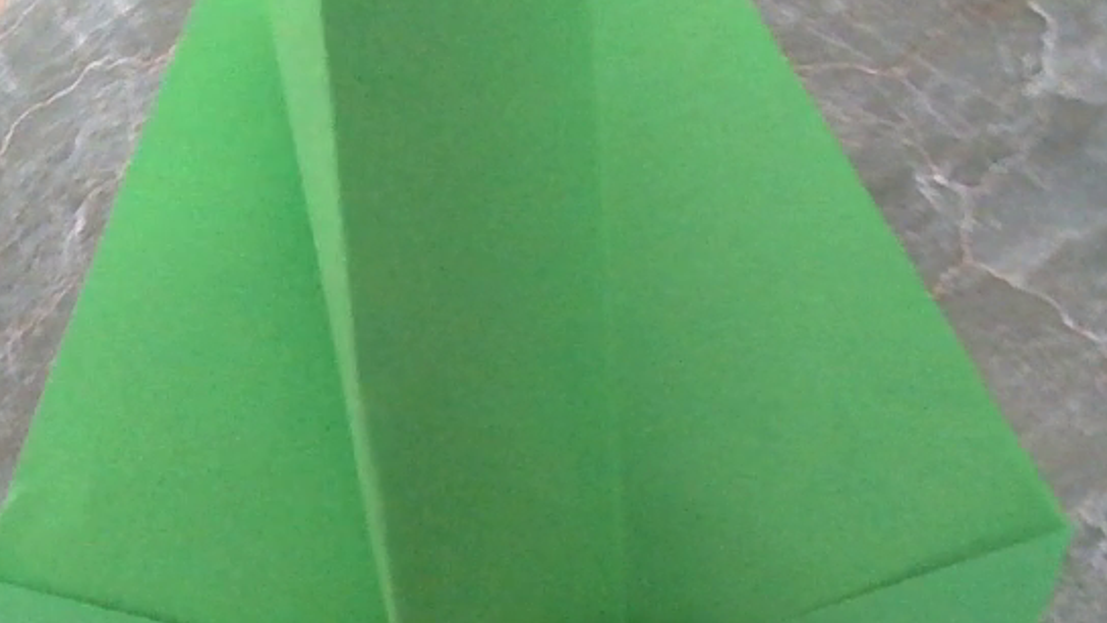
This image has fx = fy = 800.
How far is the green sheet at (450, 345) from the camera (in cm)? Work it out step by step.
Actual size ≈ 13.0 cm
Edge pixels: (111, 224), (1056, 561)
Size in pixels = √((1056 − 111)² + (561 − 224)²) = 1003 px
Distance = focal length × actual size / size in pixels = 800 × 13.0 / 1003 = 10.4 cm
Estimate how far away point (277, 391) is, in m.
0.103
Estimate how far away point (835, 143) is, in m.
0.097
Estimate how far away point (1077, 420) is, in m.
0.086
